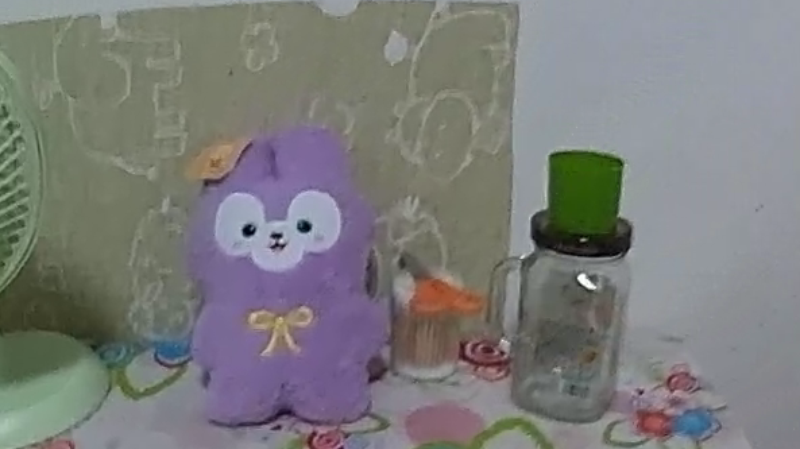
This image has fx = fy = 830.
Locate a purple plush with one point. (281, 289)
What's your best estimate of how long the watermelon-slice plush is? I don't see any watermelon-slice plush in this image.
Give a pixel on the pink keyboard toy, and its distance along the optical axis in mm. I can't answer that: there isn't a pink keyboard toy in the photo.
